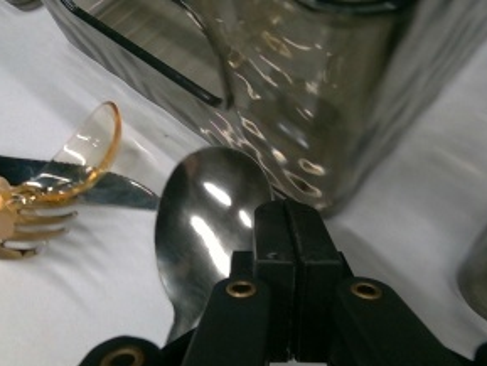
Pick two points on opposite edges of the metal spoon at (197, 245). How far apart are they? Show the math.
Real span ≈ 4.5 cm
Edge pixels: (174, 310), (233, 149)
Span in pixels = sqrt((233 - 174)^2 + (310 - 149)^2) = 171 px
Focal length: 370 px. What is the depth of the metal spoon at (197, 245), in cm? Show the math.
Distance from the camera = focal length * real span / span in pixels = 370 * 4.5 / 171 = 9.7 cm
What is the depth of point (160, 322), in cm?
10.8
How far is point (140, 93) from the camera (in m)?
0.149
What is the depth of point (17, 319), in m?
0.117
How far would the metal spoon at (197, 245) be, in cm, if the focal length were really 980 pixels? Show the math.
Distance from the camera = focal length * real span / span in pixels = 980 * 4.5 / 171 = 25.8 cm
